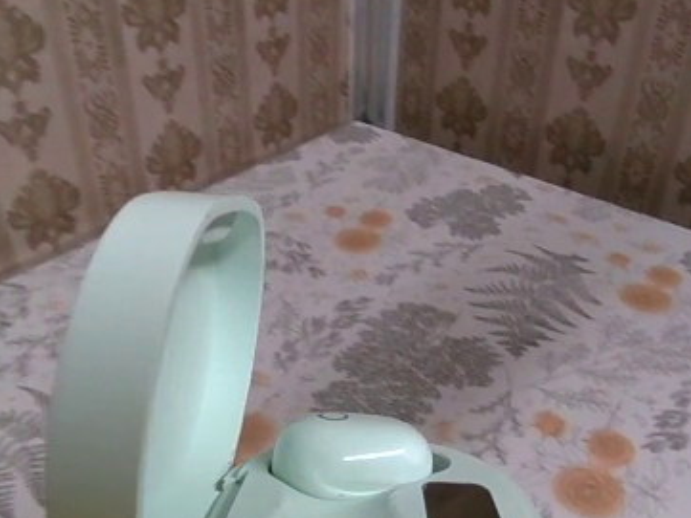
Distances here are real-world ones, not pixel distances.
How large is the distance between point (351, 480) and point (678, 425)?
433mm

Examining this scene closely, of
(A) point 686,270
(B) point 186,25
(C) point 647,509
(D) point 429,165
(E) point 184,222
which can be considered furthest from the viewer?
(D) point 429,165

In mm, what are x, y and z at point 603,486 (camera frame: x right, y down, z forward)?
(148, 131, 416)

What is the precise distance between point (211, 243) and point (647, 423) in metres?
0.435

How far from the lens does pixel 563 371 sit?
50.3cm

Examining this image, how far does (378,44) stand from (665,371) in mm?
528

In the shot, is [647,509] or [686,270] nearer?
[647,509]

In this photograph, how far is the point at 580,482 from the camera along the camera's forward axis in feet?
1.372

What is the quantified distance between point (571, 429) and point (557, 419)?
0.41 inches

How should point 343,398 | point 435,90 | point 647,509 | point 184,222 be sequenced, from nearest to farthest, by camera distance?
1. point 184,222
2. point 647,509
3. point 343,398
4. point 435,90

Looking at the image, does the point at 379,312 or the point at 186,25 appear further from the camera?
the point at 186,25

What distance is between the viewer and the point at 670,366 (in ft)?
1.666

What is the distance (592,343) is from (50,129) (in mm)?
462

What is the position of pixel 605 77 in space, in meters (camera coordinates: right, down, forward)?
(0.254, -0.177, 0.738)

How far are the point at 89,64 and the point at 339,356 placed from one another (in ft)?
1.090

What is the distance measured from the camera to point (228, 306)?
0.335 feet

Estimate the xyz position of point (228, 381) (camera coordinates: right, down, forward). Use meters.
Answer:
(-0.016, 0.017, 0.101)

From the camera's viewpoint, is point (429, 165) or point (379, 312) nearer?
point (379, 312)

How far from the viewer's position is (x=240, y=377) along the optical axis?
0.339 feet

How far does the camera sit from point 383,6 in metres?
0.857

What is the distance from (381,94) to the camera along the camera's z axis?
909 mm

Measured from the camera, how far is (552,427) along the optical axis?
1.498 feet

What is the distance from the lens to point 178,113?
0.724 m
